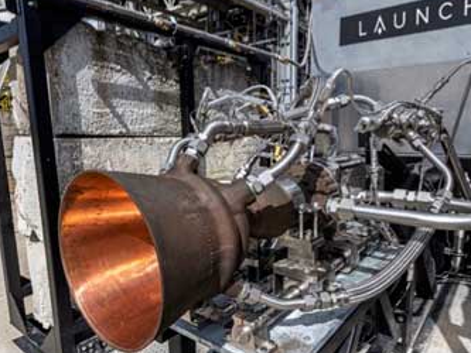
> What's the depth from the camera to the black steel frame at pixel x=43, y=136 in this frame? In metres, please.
1.80 metres
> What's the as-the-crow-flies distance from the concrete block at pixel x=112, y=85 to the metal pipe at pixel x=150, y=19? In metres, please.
0.41 metres
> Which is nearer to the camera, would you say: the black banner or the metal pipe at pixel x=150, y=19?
the metal pipe
